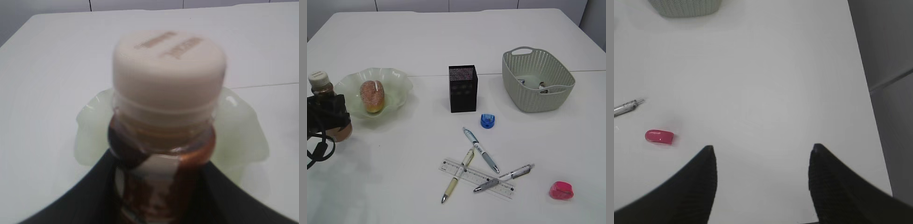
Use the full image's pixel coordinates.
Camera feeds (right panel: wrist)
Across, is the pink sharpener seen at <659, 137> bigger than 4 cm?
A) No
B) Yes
A)
